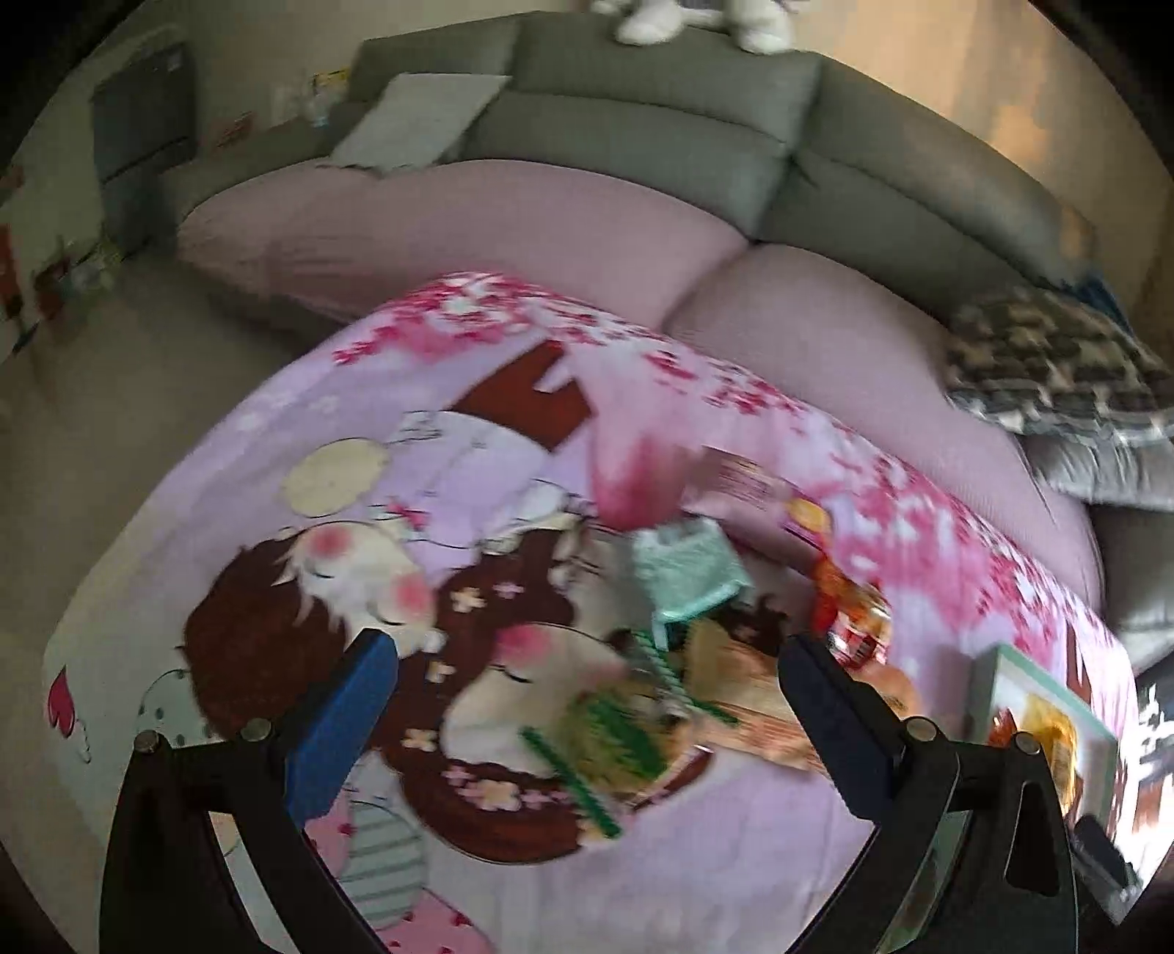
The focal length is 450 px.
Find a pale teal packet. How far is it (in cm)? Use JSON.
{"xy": [686, 568], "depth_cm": 21.5}
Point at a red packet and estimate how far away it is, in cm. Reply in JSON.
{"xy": [850, 610], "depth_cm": 19.2}
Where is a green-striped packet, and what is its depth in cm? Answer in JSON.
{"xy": [616, 734], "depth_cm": 16.5}
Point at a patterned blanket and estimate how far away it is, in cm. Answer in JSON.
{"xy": [366, 455], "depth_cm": 24.5}
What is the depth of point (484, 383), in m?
0.294
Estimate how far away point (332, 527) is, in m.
0.217
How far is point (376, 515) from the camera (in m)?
0.225
